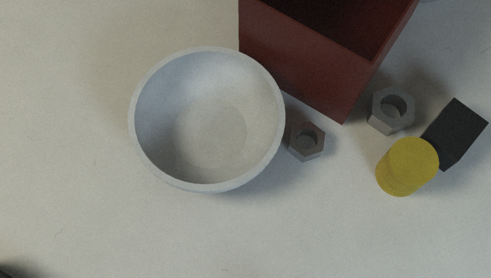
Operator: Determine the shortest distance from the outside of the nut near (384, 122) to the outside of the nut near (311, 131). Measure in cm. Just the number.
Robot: 4
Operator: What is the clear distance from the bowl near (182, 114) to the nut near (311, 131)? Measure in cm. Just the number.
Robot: 1
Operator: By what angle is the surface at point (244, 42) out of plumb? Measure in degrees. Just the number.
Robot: 0
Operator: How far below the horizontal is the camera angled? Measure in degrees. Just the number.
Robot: 69
